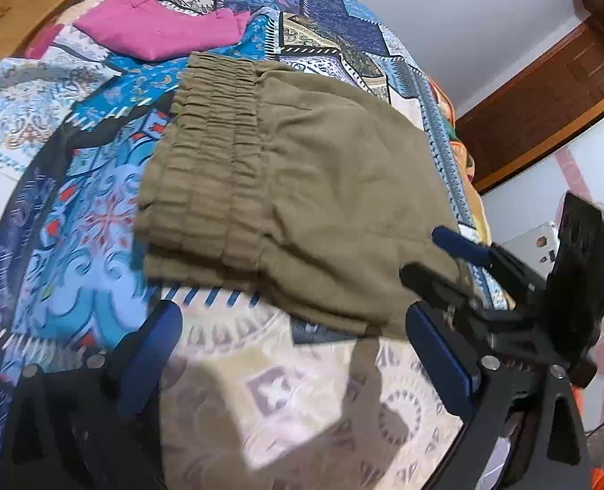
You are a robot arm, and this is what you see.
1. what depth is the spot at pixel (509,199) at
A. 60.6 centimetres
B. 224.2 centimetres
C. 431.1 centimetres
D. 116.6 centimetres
D
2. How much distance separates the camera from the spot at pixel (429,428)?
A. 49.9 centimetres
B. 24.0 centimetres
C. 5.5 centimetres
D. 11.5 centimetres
D
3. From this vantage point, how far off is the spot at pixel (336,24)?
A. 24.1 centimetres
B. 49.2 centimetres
B
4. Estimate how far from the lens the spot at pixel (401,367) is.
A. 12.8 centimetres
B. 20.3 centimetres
A
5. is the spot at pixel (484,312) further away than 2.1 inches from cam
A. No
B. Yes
B
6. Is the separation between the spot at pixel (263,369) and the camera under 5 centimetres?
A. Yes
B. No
B
